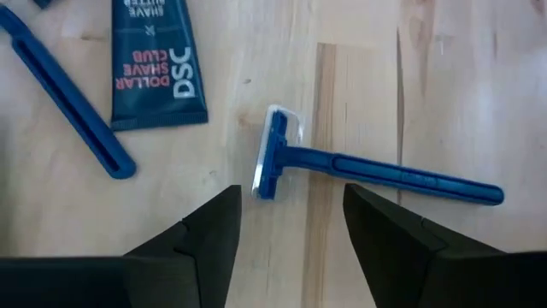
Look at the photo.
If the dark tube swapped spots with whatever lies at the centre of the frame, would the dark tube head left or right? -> right
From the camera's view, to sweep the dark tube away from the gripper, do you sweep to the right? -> no
